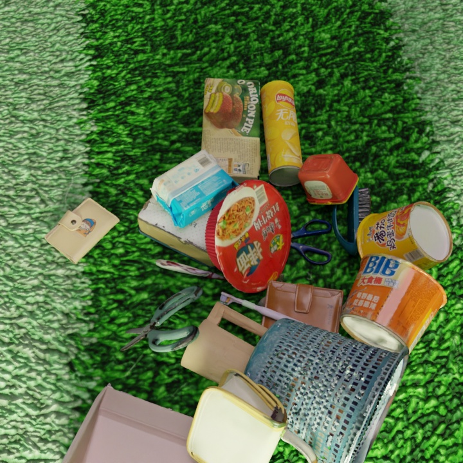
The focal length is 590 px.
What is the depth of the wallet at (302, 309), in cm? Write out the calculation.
Endpoints: (262, 299), (341, 312)
Actual size ≈ 13.4 cm
Apparent size = √((341 - 262)² + (312 - 299)²) = 80 px
Depth = focal length × actual size / apparent size = 590 × 13.4 / 80 = 98.8 cm
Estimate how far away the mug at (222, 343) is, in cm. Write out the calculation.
Endpoints: (240, 313), (205, 377)
Actual size ≈ 11.8 cm
Apparent size = √((240 - 205)² + (377 - 313)²) = 73 px
Depth = focal length × actual size / apparent size = 590 × 11.8 / 73 = 95.4 cm
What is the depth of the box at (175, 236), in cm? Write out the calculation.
Endpoints: (139, 230), (213, 265)
Actual size ≈ 14.9 cm
Apparent size = √((213 - 139)² + (265 - 230)²) = 82 px
Depth = focal length × actual size / apparent size = 590 × 14.9 / 82 = 107.2 cm
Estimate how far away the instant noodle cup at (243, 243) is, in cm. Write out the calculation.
Endpoints: (248, 179), (248, 293)
Actual size ≈ 19.5 cm
Apparent size = 293 - 179 = 114 px
Depth = focal length × actual size / apparent size = 590 × 19.5 / 114 = 100.9 cm
